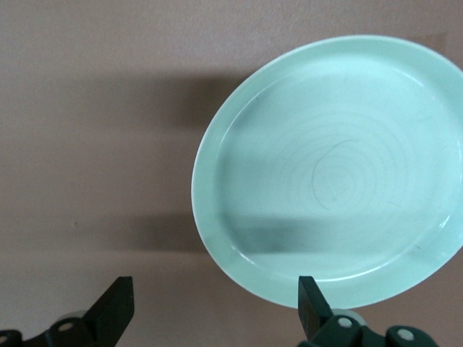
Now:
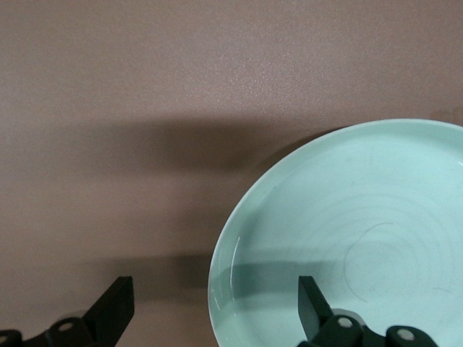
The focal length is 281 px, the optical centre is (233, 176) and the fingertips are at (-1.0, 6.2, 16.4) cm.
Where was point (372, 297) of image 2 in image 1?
[334, 206]
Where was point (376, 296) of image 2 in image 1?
[337, 206]
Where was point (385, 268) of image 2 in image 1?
[347, 181]
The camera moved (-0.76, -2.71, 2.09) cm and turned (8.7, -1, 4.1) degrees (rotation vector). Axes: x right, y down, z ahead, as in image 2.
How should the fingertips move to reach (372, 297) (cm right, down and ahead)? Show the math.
In image 1: (334, 206)
Lens distortion: small
Without the rotation = (334, 206) rotated by (-8.7, 1, -4.1) degrees = (346, 243)
Parallax in y = 243 − 297 = -54 px
Pixels from centre = 243 − 176 = 67 px
Depth = (focal length × move down − pixels from centre × move ahead) ÷ parallax = (281 × (-2.71) − 67 × 2.09) ÷ (-54) = (-761.51 − 140.03) ÷ (-54) = -901.54 ÷ (-54) = 16.7 cm
Right of the camera ≈ 8.4 cm
Down from the camera ≈ 7.3 cm
From the fingertips = (right, down, depth) − fingertips = (8.4, 7.3, 16.7) − (-1.0, 6.2, 16.4) = (9.4, 1.1, 0.3) cm
Between the fingers? no
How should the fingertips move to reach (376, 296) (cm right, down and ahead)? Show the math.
In image 1: (337, 206)
Lens distortion: small
Without the rotation = (337, 206) rotated by (-8.7, 1, -4.1) degrees = (349, 242)
Parallax in y = 242 − 296 = -54 px
Pixels from centre = 242 − 176 = 66 px
Depth = (focal length × move down − pixels from centre × move ahead) ÷ parallax = (281 × (-2.71) − 66 × 2.09) ÷ (-54) = (-761.51 − 137.94) ÷ (-54) = -899.45 ÷ (-54) = 16.7 cm
Right of the camera = (x − centre x) × depth ÷ focal length = (376 − 233) × 16.7 ÷ 281 = 8.5 cm
Down from the camera = (y − centre y) × depth ÷ focal length = (296 − 176) × 16.7 ÷ 281 = 7.1 cm
From the fingertips = (right, down, depth) − fingertips = (8.5, 7.1, 16.7) − (-1.0, 6.2, 16.4) = (9.5, 0.9, 0.3) cm
Between the fingers? no
